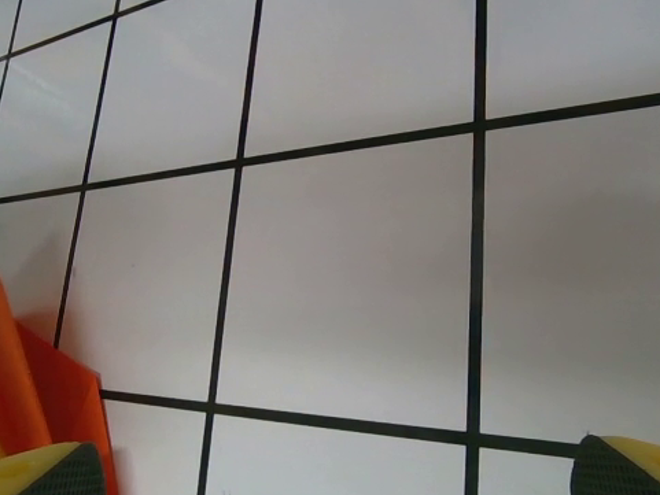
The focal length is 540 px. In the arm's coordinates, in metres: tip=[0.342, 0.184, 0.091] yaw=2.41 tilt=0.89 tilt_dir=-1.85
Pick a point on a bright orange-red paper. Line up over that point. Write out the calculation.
Bright orange-red paper: pixel (4, 383)
Where the gripper would land: (465, 455)
Error right in the image ≈ -0.223 m
Error up in the image ≈ 0.035 m
Image right, in the arm's axes = (cos(yaw), sin(yaw)) = (cos(2.41), sin(2.41)) = (-0.744, 0.668)
Image up, in the arm's axes = (-sin(yaw), cos(yaw)) = (-0.668, -0.744)
Move = error right · image right + error up · image up = -0.223 · (-0.744, 0.668) + 0.035 · (-0.668, -0.744) = (0.143, -0.175) m
New position = tip + move = (0.342, 0.184) + (0.143, -0.175) = (0.485, 0.009) m
Distance to move = √(0.143² + (-0.175)²) = 0.226 m
Lined up before the move (within 0.02 m)? 0.226 ≥ 0.02, so no
